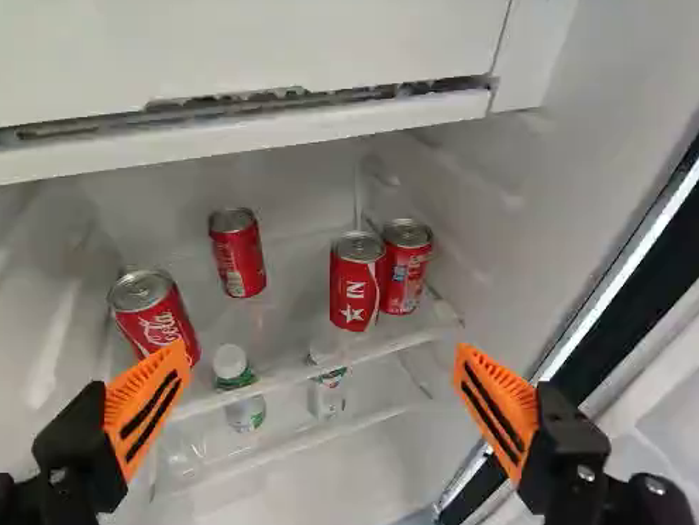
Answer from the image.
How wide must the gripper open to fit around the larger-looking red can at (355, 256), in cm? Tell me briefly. About 4.9 centimetres across.
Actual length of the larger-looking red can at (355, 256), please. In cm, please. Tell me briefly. close to 10.9 centimetres
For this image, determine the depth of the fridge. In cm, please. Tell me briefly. Looks like 14.5 centimetres.
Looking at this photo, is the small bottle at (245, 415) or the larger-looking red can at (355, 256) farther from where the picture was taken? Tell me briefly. Farther: the small bottle
